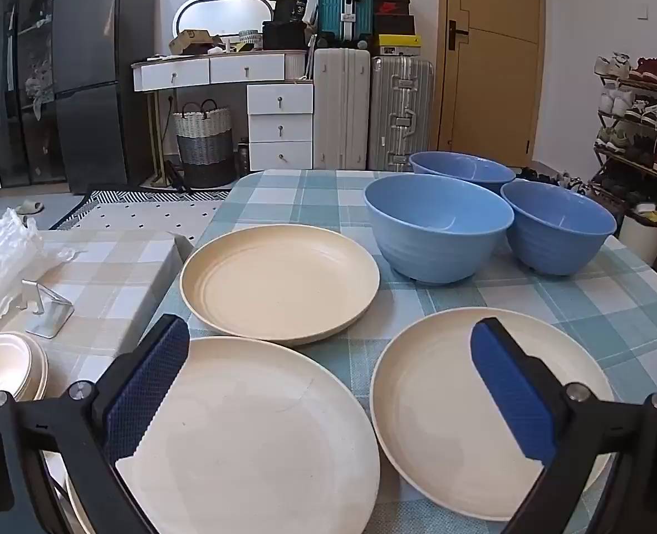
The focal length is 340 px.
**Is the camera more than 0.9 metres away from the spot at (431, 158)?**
no

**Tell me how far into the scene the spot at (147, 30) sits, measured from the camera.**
1.86 metres

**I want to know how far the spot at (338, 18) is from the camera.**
1.74 metres

